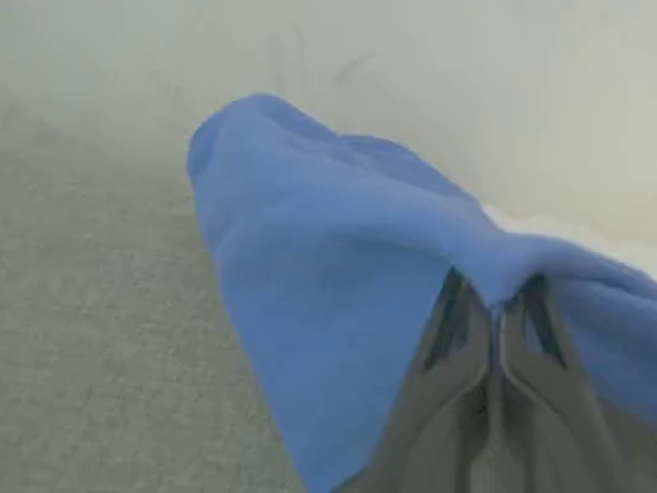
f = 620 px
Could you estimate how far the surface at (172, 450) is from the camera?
Looks like 18.7 centimeters.
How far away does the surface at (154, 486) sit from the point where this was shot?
The depth is 18.0 centimeters.
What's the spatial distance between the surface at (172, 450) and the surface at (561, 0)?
The distance is about 24.7 centimeters.
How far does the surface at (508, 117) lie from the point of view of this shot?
Around 33.6 centimeters.
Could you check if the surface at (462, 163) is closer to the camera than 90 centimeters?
yes
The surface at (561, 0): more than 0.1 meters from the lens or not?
yes
